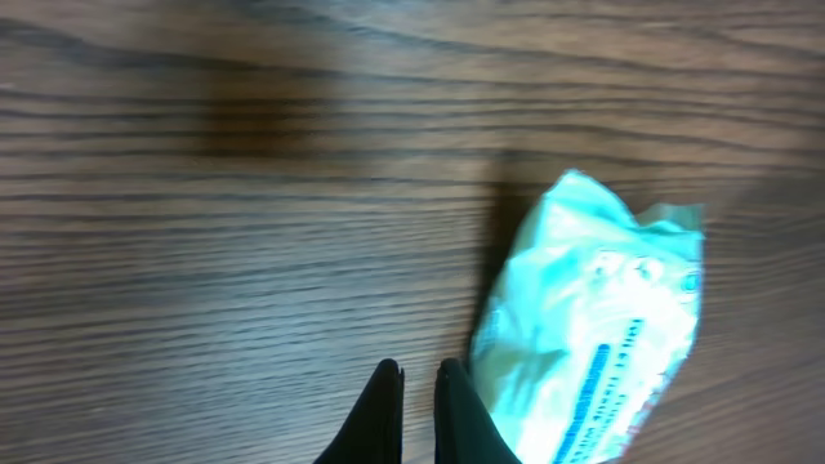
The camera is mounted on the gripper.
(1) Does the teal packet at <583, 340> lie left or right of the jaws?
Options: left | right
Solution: right
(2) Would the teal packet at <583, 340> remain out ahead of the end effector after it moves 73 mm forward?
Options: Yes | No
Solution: No
